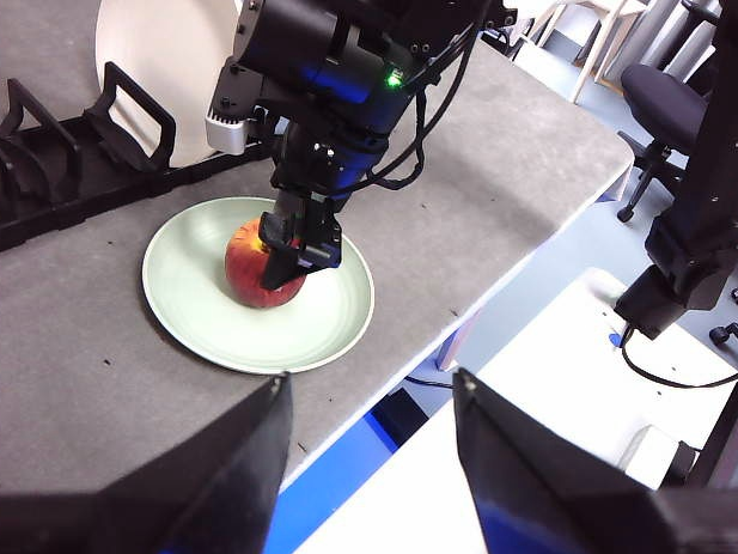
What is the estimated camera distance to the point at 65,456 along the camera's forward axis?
361mm

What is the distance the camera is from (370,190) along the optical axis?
2.119 ft

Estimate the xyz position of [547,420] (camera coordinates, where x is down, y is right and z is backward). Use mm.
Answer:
(135, 168, -511)

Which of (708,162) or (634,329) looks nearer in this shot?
(708,162)

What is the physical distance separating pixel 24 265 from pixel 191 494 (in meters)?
0.445

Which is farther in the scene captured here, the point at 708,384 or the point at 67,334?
the point at 708,384

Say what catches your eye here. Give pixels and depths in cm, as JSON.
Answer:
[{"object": "apple", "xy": [258, 269], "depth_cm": 43.7}, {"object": "cream-white plate", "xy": [162, 50], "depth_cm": 53.7}]

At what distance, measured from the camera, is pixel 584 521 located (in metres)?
0.069

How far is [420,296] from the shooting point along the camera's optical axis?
0.560 m

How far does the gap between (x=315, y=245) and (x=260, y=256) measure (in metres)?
0.059

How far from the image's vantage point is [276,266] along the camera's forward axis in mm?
421

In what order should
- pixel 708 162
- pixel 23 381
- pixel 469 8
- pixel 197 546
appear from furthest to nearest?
pixel 708 162 → pixel 23 381 → pixel 469 8 → pixel 197 546

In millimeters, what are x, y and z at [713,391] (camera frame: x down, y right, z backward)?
(128, 382, -603)

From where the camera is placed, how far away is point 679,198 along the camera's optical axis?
21.41 inches

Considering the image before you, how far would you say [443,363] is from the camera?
1.421 metres

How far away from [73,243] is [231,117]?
0.708ft

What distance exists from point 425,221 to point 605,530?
585 mm

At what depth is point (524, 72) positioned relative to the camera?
101.7 centimetres
